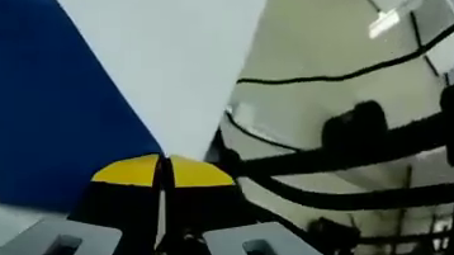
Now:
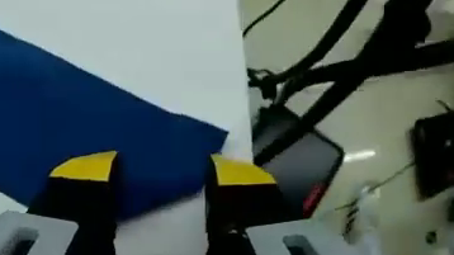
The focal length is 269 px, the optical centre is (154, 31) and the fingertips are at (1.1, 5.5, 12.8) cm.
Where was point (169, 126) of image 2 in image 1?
[122, 126]
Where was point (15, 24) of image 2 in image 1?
out of view
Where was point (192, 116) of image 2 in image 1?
[146, 125]
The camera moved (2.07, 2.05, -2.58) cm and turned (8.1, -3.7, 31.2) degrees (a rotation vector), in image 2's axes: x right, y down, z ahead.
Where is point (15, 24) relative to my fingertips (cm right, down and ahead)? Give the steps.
In image 1: out of view, so can't triangulate
Depth ≈ 22.1 cm
Right of the camera ≈ -12.6 cm
Down from the camera ≈ -0.6 cm
From the fingertips = (right, down, depth) − fingertips = (-12.6, -0.6, 22.1) − (1.1, 5.5, 12.8) = (-13.7, -6.1, 9.3) cm
Would closing now pinch that exact spot? no
